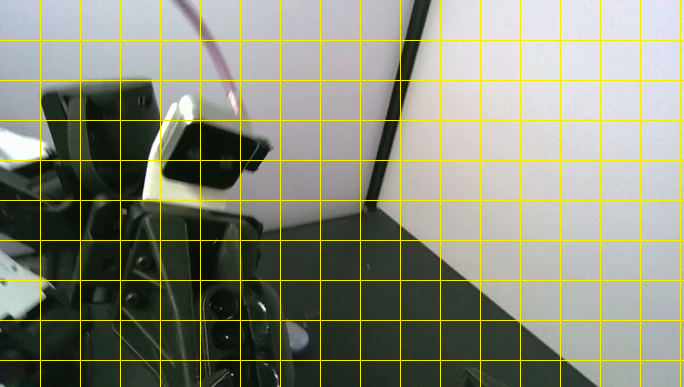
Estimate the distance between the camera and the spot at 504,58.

Seen from the camera, the spot at 504,58 lies at a depth of 0.688 m.

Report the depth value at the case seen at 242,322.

The range from the camera to the case seen at 242,322 is 0.165 m.

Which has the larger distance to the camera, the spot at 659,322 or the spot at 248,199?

In this photo, of the spot at 659,322 and the spot at 248,199, the more distant one is the spot at 248,199.

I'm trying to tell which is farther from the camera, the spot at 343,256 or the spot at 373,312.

Seen from the camera, of the spot at 343,256 and the spot at 373,312 the further one is the spot at 343,256.

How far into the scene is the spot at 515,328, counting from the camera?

The spot at 515,328 appears at a camera distance of 0.695 m.

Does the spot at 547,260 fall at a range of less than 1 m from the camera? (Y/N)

Y.

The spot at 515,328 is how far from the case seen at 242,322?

The distance of the case seen at 242,322 from the spot at 515,328 is about 0.696 m.

